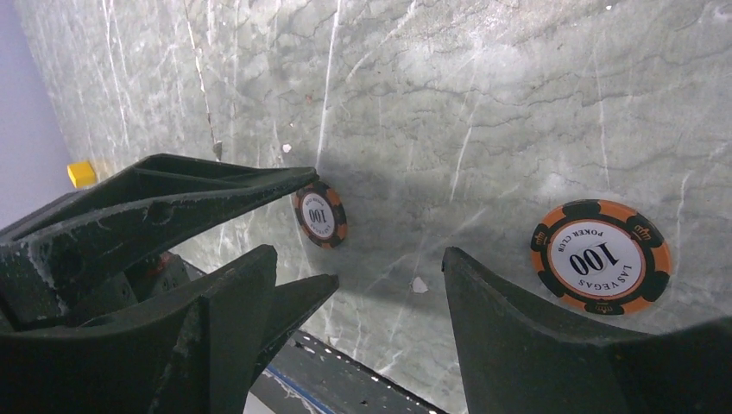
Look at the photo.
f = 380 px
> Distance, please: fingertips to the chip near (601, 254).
3.3 inches, roughly.
